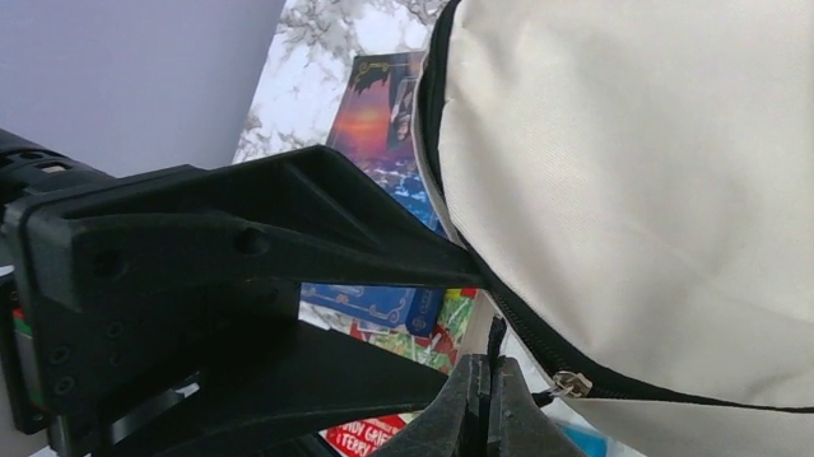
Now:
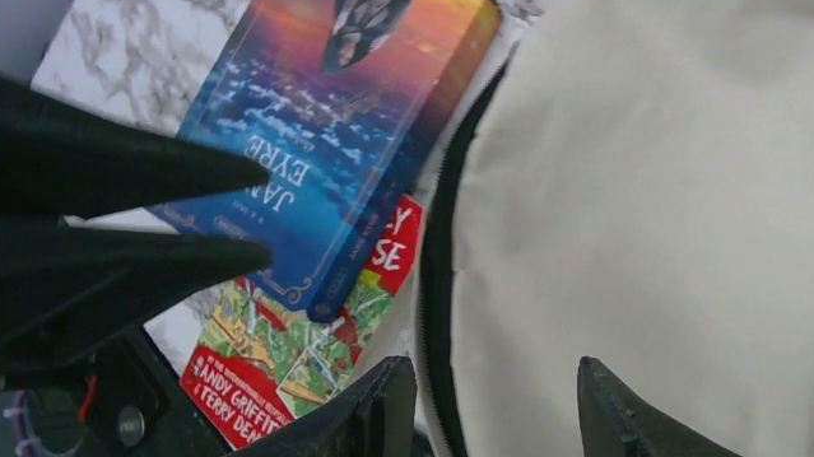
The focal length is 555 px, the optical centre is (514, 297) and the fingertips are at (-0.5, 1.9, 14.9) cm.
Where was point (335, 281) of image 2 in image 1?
[425, 298]
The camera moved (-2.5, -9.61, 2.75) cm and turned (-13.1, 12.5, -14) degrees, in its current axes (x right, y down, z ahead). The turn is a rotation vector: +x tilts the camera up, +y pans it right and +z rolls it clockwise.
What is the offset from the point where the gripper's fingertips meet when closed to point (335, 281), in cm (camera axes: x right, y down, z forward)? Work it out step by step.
In image 1: (425, 298)
Lens distortion: small
Without the rotation = (425, 298) rotated by (13.1, -12.5, 14) degrees = (309, 126)
Parallax in y = 126 - 281 = -155 px
Pixels from centre = 126 - 297 = -171 px
Depth = (focal length * move down - pixels from centre * move ahead) / parallax = (555 * (-9.61) - (-171) * 2.75) / (-155) = (-5333.55 - (-470.25)) / (-155) = -4863.3 / (-155) = 31.4 cm
Right of the camera = (x - centre x) * depth / focal length = (335 - 514) * 31.4 / 555 = -10.1 cm
Down from the camera = (y - centre y) * depth / focal length = (281 - 297) * 31.4 / 555 = -0.9 cm
From the fingertips = (right, down, depth) - fingertips = (-10.1, -0.9, 31.4) - (-0.5, 1.9, 14.9) = (-9.6, -2.8, 16.5) cm
Between the fingers? no
